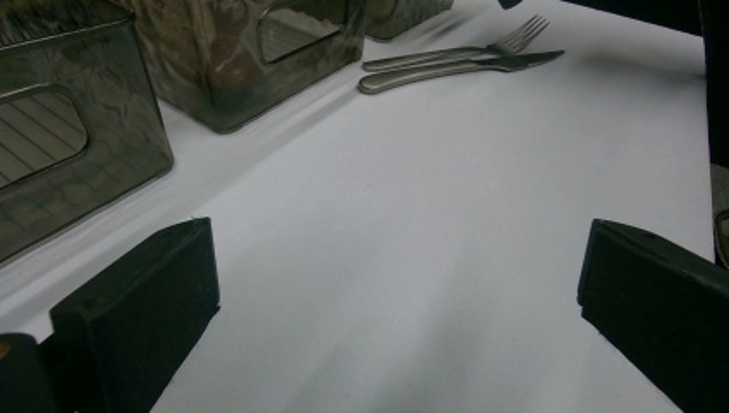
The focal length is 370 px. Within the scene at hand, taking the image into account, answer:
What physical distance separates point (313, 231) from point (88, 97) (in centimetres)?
10.6

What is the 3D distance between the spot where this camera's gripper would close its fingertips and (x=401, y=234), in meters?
0.071

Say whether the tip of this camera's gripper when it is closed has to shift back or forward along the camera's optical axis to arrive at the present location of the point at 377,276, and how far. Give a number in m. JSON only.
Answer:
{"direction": "forward", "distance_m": 0.053}

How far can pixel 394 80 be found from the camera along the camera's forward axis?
0.280 m

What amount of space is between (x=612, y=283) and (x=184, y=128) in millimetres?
226

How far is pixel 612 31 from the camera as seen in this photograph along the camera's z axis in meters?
0.413

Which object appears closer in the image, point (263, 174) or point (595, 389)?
point (595, 389)

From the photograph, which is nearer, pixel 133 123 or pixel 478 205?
pixel 133 123

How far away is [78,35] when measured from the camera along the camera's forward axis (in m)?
0.134

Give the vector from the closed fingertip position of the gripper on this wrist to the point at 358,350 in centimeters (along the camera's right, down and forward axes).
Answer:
(-1.2, 4.7, 2.9)

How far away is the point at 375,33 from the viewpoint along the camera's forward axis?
0.331 metres

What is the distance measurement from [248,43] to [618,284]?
0.199 metres

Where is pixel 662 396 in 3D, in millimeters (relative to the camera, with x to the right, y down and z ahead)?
(114, 73, 142)

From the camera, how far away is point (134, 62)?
6.08 inches

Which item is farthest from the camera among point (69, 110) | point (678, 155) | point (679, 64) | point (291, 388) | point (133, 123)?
point (679, 64)

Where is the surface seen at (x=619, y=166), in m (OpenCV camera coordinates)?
(0.167, -0.027, 0.243)

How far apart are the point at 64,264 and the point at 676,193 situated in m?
0.329

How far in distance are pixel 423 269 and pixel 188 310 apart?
0.116 m

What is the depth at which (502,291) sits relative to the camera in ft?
0.548

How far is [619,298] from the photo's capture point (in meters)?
0.076

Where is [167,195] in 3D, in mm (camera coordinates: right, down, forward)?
(-99, -6, 187)

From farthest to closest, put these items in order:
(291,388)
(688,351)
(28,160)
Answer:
(28,160), (291,388), (688,351)

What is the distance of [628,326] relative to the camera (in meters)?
0.074

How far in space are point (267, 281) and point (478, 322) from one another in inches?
3.57

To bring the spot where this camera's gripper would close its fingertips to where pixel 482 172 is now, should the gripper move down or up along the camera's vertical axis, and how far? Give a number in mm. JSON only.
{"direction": "up", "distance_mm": 28}

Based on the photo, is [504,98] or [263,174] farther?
[504,98]

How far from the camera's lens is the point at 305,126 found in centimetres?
23.8
